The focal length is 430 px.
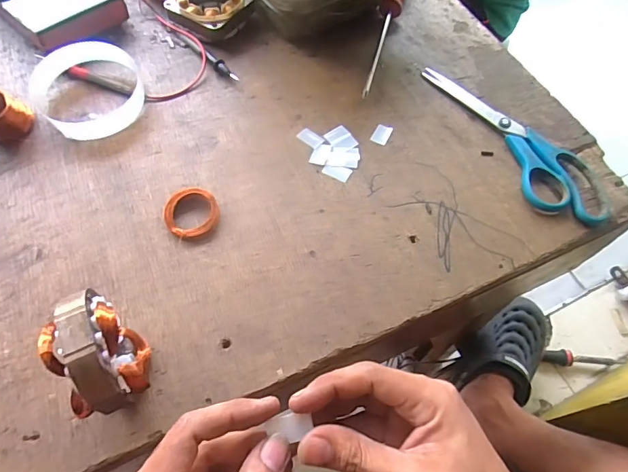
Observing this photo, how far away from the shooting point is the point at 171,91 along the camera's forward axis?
0.45 metres

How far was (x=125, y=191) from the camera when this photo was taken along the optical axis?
385 mm

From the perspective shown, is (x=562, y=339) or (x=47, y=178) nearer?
(x=47, y=178)

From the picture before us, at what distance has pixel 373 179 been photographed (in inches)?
15.82

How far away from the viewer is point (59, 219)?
0.37 m

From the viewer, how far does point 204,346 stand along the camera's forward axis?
0.32m

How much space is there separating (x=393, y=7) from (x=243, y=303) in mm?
394

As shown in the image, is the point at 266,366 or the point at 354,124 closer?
the point at 266,366

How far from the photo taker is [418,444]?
0.24 meters

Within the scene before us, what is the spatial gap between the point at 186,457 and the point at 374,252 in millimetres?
206

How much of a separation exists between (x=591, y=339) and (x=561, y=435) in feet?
1.32

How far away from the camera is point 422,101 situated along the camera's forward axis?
45.4cm

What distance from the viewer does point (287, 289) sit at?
0.35m

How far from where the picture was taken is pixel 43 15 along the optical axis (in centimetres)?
44.2

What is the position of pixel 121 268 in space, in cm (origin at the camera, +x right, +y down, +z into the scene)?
(-15.2, 2.5, 35.0)

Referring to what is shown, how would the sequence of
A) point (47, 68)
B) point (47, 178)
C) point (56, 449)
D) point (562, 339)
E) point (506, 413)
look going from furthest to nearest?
point (562, 339) > point (506, 413) > point (47, 68) > point (47, 178) > point (56, 449)

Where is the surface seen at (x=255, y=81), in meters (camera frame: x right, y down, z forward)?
(-0.062, -0.166, 0.460)

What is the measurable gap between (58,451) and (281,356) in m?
0.15

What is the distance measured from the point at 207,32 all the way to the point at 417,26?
253 millimetres

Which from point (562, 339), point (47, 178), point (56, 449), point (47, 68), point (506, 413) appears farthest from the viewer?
point (562, 339)

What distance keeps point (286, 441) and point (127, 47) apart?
440 mm

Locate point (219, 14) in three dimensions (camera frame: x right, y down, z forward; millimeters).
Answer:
(-102, -239, 465)

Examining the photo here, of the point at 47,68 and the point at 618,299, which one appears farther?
the point at 618,299
